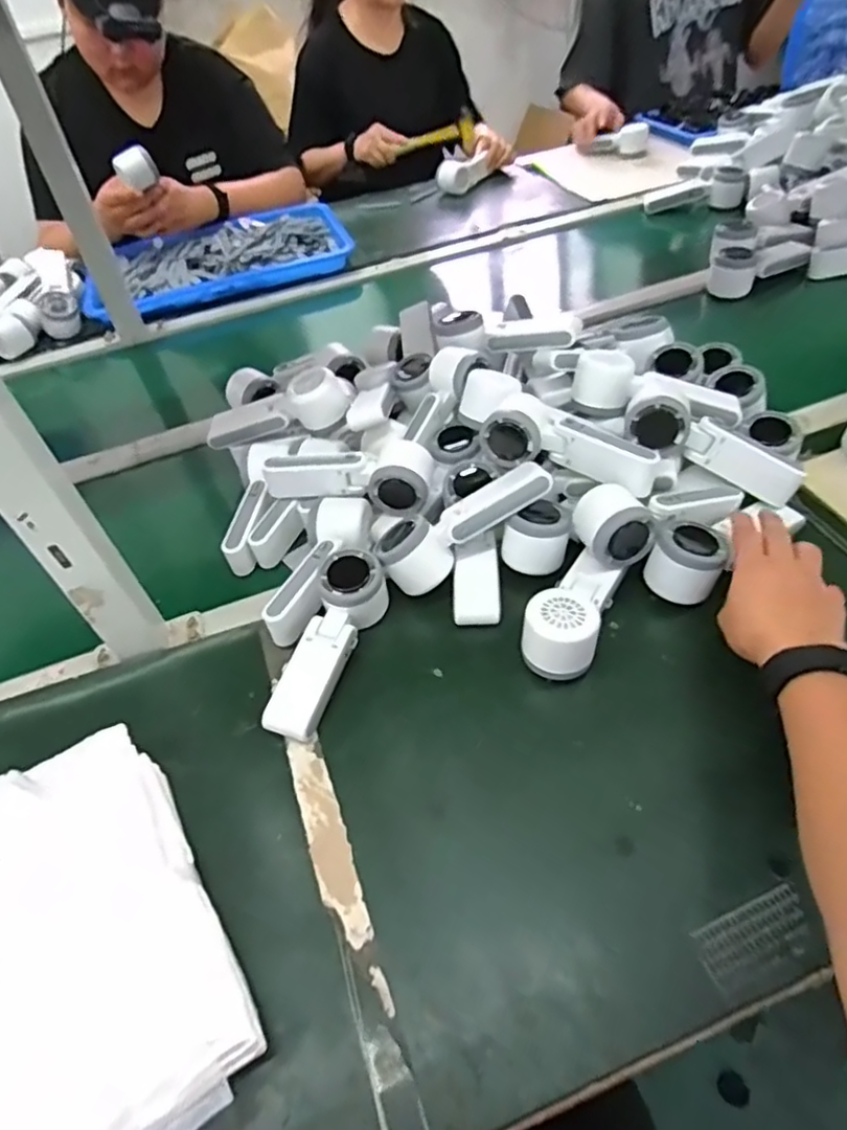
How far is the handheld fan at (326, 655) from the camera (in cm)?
55.2
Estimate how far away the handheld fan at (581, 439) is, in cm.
60.4
